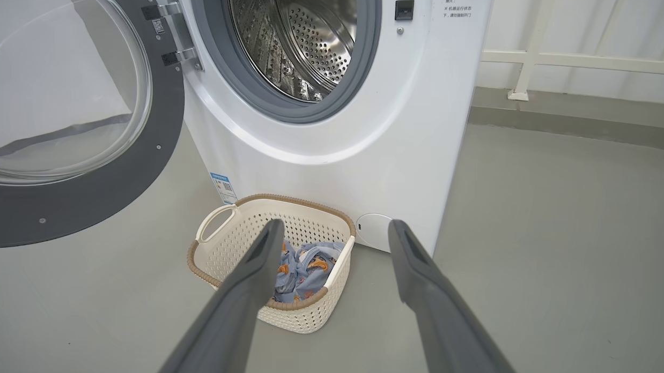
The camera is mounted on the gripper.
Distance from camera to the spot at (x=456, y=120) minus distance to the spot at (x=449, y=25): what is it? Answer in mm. About 54 millimetres
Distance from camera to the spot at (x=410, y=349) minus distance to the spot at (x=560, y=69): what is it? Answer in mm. About -515 millimetres
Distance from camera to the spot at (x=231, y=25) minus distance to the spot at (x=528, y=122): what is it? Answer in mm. About -452 millimetres
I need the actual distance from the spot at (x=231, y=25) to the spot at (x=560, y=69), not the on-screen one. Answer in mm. About 1118 millimetres
